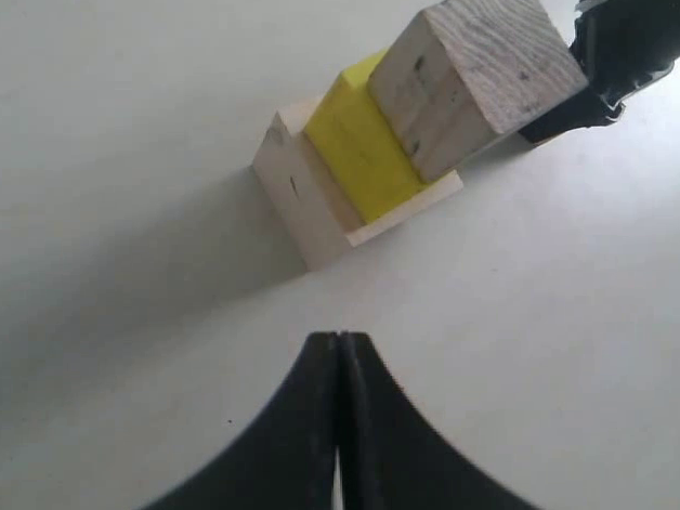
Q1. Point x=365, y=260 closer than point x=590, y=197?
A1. yes

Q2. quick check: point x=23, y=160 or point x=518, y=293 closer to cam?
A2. point x=23, y=160

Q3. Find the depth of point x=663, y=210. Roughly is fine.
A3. 451 millimetres

